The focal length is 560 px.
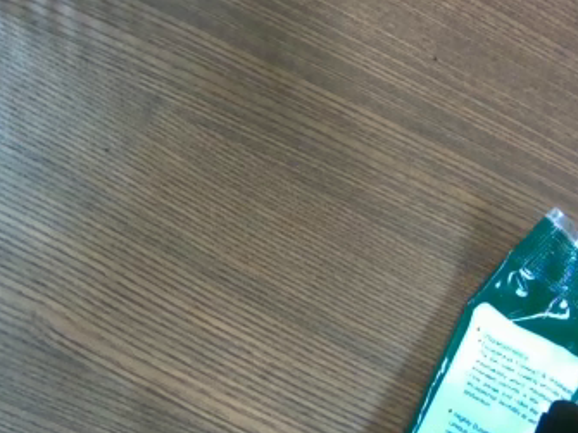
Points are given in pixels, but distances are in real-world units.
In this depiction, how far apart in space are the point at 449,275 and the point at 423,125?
0.063 metres

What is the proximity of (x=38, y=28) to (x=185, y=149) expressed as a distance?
0.235 ft

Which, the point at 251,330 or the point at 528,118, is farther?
the point at 528,118

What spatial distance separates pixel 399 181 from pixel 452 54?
61mm

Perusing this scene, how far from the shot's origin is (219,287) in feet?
0.700

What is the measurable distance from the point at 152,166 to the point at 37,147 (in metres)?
0.043

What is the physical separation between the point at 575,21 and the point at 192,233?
0.194m

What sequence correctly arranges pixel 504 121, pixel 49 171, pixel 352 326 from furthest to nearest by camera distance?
pixel 504 121, pixel 352 326, pixel 49 171

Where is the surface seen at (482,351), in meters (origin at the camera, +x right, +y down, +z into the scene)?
(0.077, 0.054, 0.228)

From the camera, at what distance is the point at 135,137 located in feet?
0.696

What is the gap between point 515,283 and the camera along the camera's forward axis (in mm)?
236

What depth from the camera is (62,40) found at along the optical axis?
21.0 cm

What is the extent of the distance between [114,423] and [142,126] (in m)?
0.112

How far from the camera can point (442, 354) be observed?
23.1 cm

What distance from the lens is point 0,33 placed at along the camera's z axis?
0.205 meters

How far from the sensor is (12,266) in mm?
197

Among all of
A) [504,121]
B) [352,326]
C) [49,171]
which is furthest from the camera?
[504,121]

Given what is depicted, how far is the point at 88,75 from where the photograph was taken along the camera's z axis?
211 millimetres

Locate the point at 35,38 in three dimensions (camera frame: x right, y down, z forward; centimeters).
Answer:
(-9.6, -6.7, 20.7)

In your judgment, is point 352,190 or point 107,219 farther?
point 352,190

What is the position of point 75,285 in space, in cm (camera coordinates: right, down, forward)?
(-7.9, 2.6, 20.1)

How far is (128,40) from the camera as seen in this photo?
21.5 centimetres
